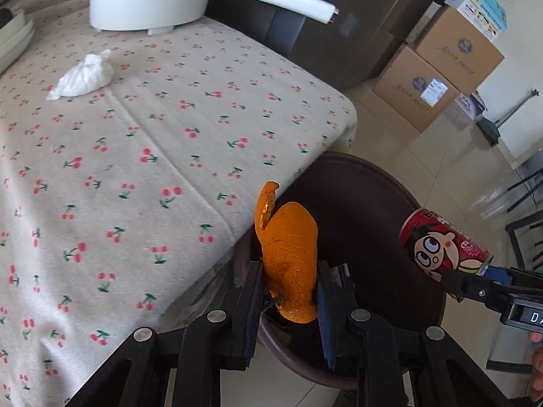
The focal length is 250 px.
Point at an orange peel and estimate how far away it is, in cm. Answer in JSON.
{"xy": [291, 252], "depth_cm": 11.1}
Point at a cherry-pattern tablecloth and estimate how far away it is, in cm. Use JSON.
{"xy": [136, 134], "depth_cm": 17.5}
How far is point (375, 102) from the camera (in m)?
1.062
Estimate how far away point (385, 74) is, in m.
1.005
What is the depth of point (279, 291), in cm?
10.6
